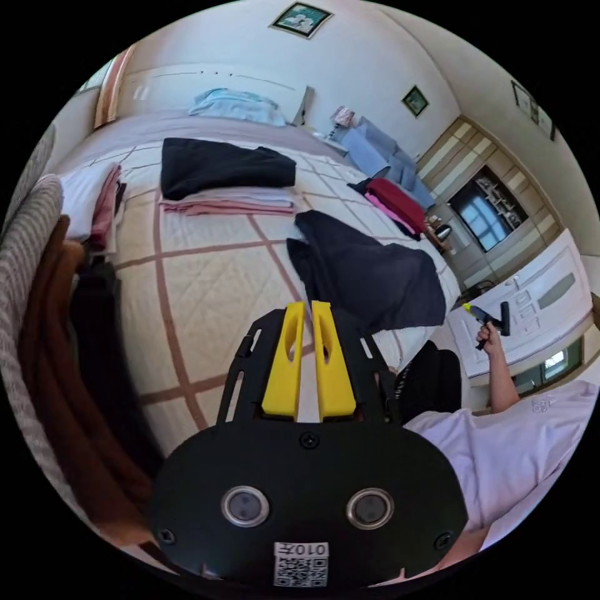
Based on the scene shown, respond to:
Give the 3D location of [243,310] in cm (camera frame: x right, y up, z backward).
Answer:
(-7.5, -0.5, -21.9)

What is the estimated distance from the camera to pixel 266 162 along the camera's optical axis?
0.27 m

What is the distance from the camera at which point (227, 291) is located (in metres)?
0.22

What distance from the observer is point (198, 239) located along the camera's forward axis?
0.24 m

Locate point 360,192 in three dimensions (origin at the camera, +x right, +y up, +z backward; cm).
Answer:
(26.0, 50.1, -65.3)

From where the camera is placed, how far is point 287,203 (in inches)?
12.83

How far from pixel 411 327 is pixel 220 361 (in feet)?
1.32

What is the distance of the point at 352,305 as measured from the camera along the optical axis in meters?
0.30

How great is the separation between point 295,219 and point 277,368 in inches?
13.12

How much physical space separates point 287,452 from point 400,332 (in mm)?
370

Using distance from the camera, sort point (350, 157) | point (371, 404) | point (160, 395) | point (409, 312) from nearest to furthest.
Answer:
point (371, 404)
point (160, 395)
point (409, 312)
point (350, 157)

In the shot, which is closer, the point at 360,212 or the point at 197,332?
the point at 197,332

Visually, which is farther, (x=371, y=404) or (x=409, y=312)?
(x=409, y=312)

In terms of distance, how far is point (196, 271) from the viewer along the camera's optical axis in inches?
8.47

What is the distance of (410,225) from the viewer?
2.093 ft

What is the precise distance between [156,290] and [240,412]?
0.21 metres

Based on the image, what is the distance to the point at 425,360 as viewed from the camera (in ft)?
1.52

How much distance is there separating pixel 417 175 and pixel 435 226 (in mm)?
1831

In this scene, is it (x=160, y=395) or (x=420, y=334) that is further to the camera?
(x=420, y=334)

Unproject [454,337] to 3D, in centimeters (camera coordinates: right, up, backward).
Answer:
(189.0, -37.7, -166.9)

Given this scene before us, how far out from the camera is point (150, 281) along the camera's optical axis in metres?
0.18

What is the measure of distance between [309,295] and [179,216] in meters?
0.27

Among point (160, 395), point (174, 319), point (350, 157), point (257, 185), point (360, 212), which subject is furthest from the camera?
point (350, 157)
